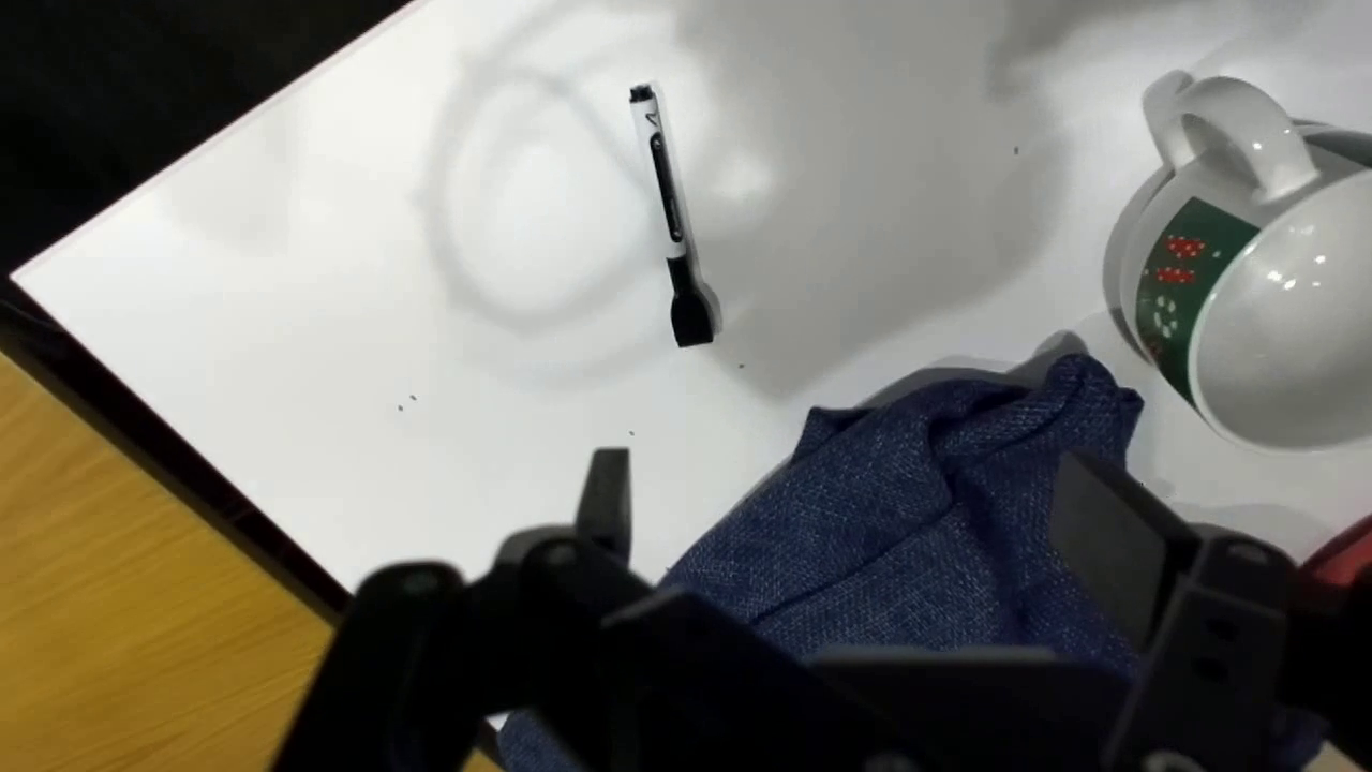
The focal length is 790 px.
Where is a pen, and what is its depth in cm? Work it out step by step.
Pixel: (674, 225)
Endpoints: (642, 85), (697, 344)
Size in pixels = sqrt((697 - 642)^2 + (344 - 85)^2) = 265 px
Actual size ≈ 12.2 cm
Distance = focal length * actual size / size in pixels = 790 * 12.2 / 265 = 36.4 cm
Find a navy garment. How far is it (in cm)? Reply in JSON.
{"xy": [922, 535], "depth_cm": 38.1}
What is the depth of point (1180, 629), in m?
0.091
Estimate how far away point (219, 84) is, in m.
1.025
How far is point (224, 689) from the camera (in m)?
0.513
